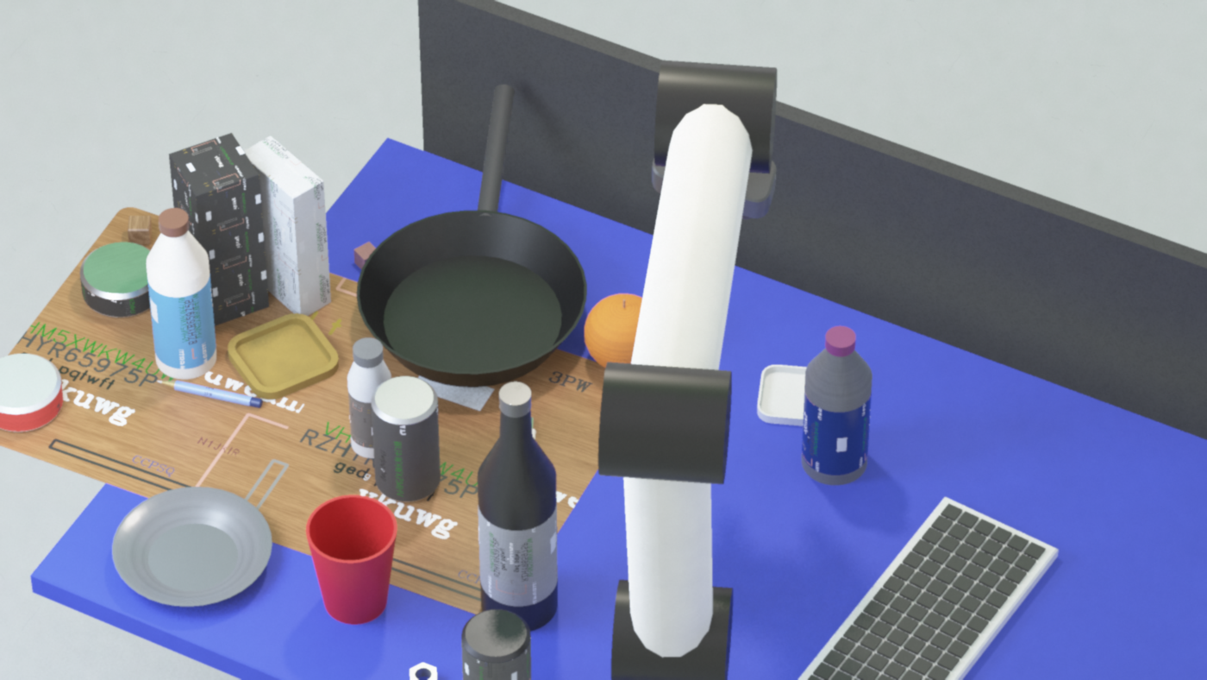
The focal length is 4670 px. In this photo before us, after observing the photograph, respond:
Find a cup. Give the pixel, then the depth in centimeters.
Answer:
(353, 556), 460.8 centimeters

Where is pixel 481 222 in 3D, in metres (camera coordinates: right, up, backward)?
(-0.129, 0.124, -4.929)

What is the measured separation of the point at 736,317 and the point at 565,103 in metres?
0.335

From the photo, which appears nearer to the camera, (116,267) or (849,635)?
(849,635)

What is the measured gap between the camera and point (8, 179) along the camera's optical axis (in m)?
6.158

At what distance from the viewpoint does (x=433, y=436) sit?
4.647m

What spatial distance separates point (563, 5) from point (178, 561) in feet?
6.301

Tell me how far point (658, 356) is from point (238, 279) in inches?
36.97

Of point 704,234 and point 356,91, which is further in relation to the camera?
point 356,91

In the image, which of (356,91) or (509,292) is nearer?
(509,292)

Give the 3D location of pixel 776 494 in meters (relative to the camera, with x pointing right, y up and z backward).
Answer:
(0.174, -0.156, -4.707)

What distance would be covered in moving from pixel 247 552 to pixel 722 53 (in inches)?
73.46

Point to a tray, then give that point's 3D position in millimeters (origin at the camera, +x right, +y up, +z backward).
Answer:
(283, 356), at (-332, -17, -4837)

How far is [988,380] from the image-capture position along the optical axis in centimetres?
481.7

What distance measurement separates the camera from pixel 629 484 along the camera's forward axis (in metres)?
4.054

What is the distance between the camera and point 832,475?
4705 mm

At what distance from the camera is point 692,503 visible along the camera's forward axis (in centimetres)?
405.9

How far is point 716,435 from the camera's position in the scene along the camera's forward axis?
3.943 m

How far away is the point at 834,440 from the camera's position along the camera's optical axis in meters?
4.668
